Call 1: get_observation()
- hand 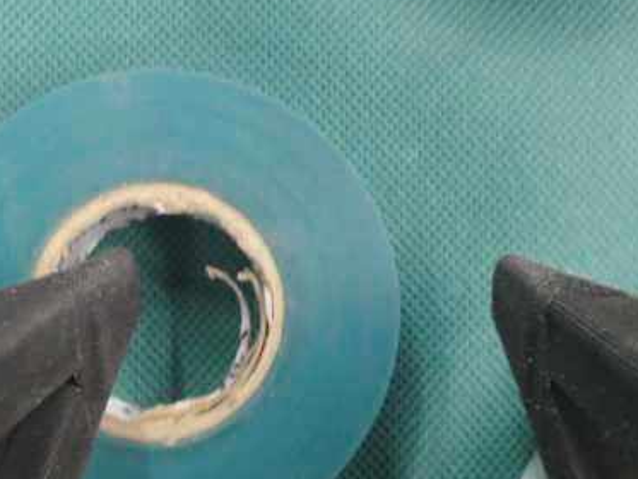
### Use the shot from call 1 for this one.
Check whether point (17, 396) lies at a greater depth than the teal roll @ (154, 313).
Nope

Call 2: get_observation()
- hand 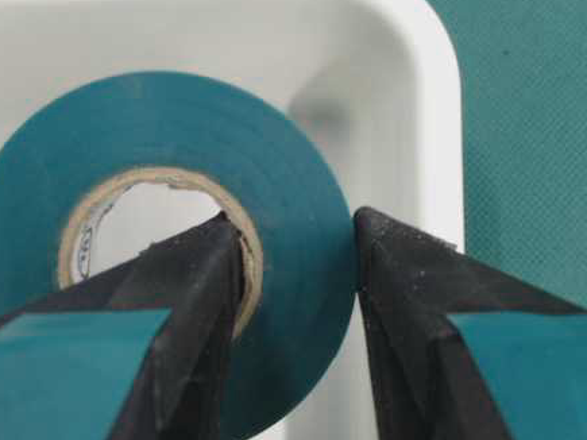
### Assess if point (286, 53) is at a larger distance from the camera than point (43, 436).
Yep

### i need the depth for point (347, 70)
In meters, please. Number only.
0.207

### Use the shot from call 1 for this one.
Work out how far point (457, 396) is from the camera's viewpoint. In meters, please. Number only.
0.173

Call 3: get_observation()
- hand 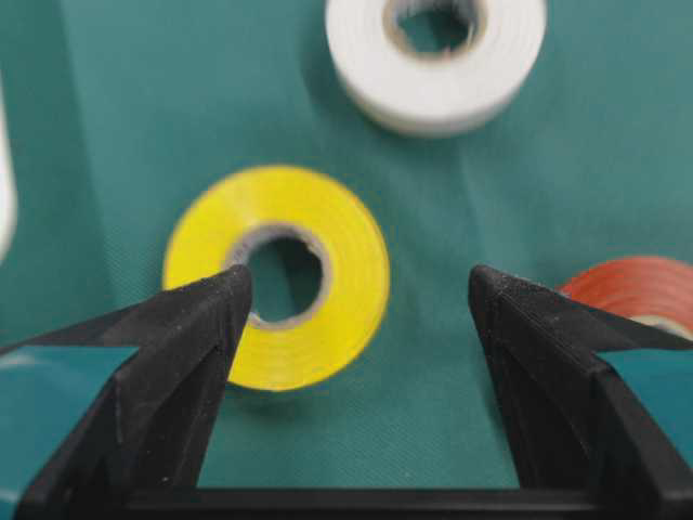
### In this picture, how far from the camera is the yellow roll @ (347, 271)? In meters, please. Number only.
0.229

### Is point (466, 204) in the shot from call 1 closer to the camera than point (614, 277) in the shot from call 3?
Yep

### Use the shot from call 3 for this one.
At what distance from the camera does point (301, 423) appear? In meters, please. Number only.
0.239

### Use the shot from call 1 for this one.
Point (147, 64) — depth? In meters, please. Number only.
0.171

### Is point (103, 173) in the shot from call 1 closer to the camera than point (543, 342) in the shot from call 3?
Nope

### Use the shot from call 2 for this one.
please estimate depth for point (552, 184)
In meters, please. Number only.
0.212

